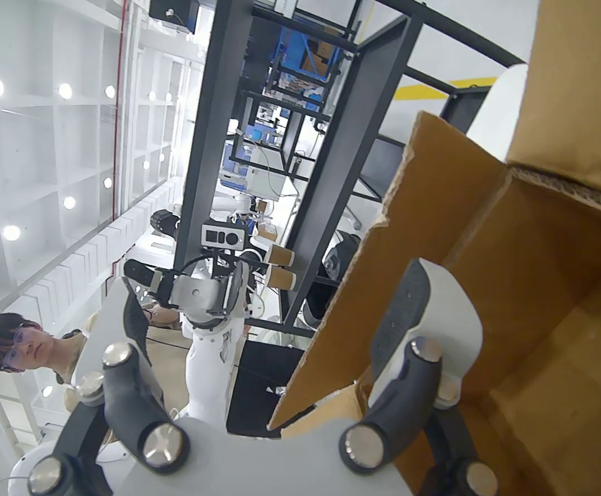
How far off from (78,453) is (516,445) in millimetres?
360

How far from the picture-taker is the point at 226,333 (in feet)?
1.399

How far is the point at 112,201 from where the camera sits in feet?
16.339

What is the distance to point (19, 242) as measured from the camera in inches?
135.25

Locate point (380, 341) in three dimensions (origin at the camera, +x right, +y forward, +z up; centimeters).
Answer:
(2.6, 9.3, -3.2)

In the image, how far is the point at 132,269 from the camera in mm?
269

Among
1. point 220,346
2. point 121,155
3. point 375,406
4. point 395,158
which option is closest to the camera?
point 375,406

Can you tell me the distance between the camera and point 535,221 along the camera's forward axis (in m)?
0.198

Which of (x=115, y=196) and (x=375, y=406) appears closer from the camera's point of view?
(x=375, y=406)

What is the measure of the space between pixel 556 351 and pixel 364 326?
18.6cm

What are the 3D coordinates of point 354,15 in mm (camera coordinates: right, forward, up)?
(571, 2778, 2438)

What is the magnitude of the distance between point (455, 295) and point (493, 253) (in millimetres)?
160

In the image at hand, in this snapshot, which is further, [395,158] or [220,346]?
[395,158]

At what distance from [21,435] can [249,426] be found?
16.564 feet

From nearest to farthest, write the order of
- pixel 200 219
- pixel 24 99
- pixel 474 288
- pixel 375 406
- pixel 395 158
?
1. pixel 375 406
2. pixel 474 288
3. pixel 200 219
4. pixel 395 158
5. pixel 24 99

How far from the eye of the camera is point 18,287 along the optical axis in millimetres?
3420

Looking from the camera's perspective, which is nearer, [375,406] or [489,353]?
[375,406]

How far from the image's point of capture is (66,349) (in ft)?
2.649

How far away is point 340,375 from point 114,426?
0.239 metres

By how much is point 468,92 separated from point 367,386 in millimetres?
893

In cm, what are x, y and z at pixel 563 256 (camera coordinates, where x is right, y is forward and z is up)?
(20.9, 21.9, -0.8)

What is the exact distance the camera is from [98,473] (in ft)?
0.199

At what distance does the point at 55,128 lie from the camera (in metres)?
3.509
